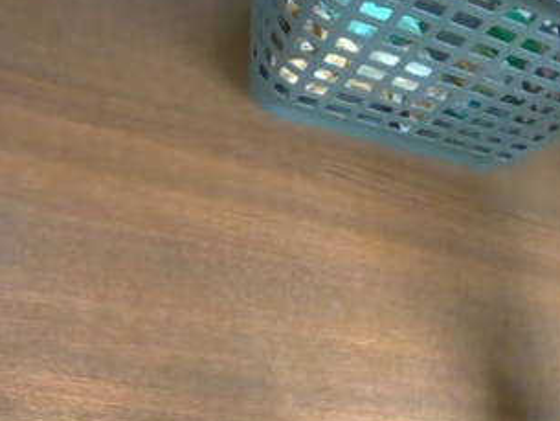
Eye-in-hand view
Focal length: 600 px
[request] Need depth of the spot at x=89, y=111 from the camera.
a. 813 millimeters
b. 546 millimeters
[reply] b. 546 millimeters
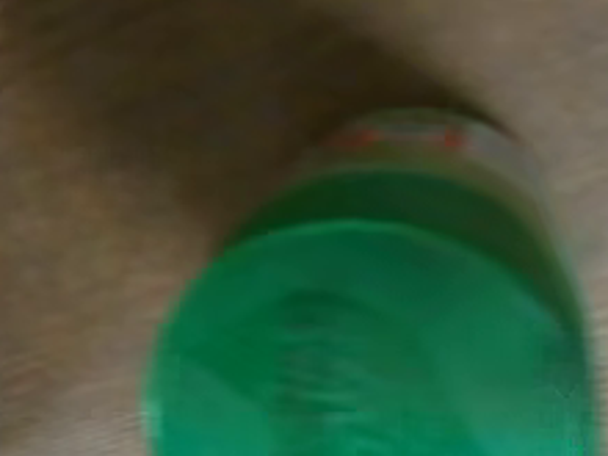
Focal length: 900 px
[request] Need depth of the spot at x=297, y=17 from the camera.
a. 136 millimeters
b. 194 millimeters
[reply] b. 194 millimeters
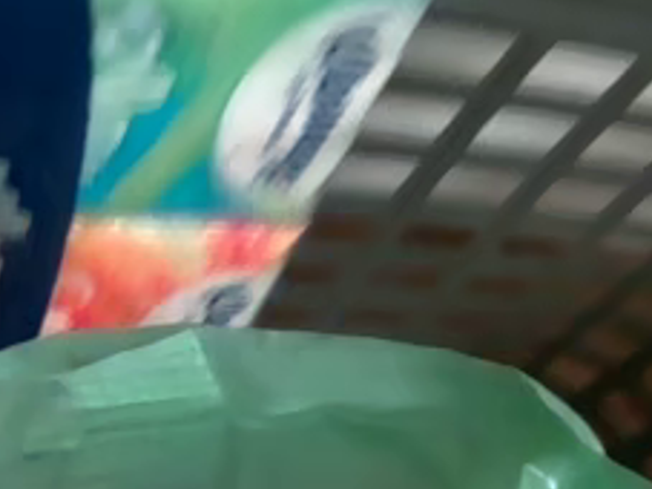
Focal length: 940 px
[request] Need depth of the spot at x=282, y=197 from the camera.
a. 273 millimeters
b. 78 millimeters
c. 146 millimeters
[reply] c. 146 millimeters
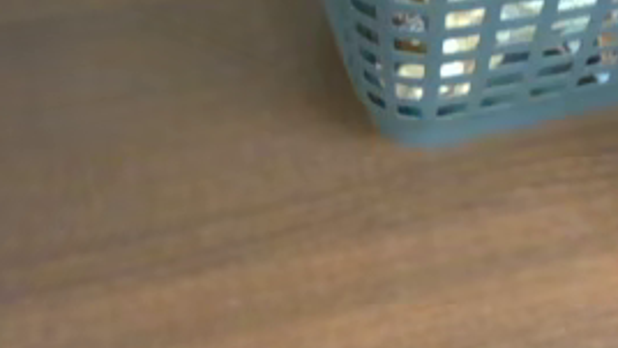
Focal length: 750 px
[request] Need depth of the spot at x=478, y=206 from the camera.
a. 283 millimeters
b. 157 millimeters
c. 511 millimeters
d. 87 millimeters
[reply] c. 511 millimeters
